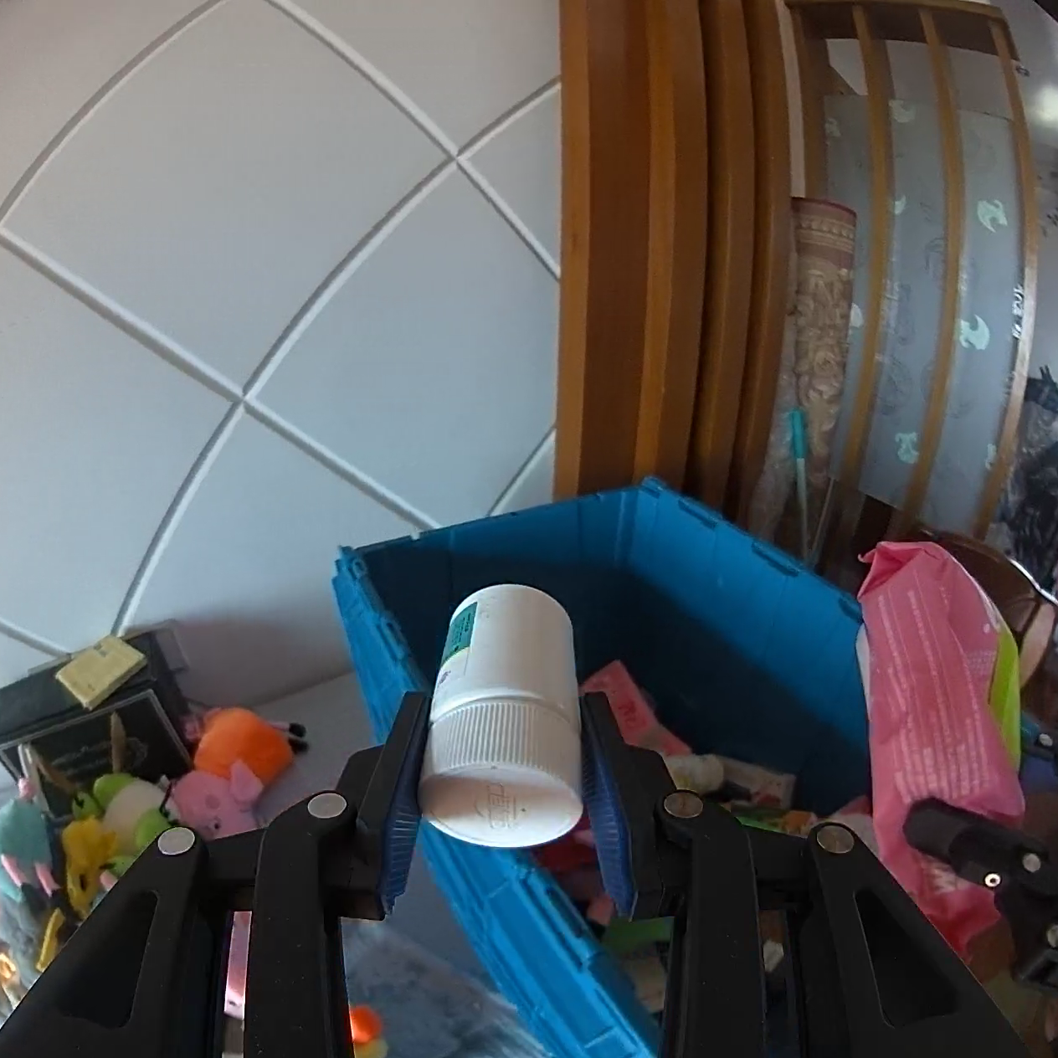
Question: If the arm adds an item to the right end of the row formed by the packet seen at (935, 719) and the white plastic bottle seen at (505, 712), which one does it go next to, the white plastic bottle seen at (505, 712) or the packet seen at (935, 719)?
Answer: the packet

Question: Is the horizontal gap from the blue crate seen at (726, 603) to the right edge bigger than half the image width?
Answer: no

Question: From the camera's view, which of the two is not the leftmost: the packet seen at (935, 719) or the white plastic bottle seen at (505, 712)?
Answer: the packet

